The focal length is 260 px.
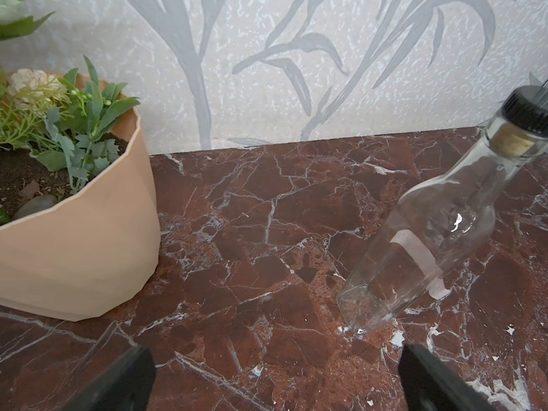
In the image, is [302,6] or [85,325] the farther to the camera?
[302,6]

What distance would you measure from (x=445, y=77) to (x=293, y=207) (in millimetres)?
435

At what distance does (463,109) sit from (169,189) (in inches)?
26.88

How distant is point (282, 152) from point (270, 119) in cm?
6.4

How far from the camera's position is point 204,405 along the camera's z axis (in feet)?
0.843

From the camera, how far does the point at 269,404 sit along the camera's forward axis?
10.34 inches

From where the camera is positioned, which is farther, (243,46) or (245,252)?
(243,46)

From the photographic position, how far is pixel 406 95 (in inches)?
21.93

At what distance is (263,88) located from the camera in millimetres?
467

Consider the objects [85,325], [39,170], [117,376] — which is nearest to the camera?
[117,376]

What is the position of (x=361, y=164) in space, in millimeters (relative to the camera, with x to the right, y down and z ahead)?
(172, -75, 512)

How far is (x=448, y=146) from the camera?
57.8cm

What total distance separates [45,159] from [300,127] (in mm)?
421

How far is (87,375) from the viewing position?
10.37 inches

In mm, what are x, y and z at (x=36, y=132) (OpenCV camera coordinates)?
(-201, -58, 224)

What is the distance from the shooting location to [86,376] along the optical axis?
0.263 meters

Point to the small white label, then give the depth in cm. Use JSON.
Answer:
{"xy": [413, 248], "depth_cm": 19.5}

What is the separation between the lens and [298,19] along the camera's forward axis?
0.406m
